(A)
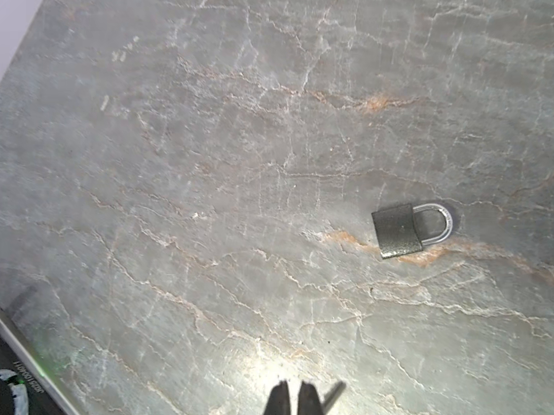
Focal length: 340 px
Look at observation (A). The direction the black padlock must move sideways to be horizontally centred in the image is left.
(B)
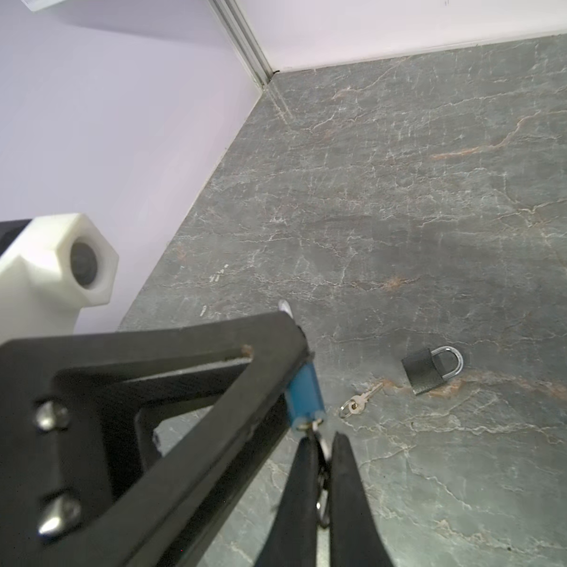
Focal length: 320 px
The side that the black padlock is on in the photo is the right.
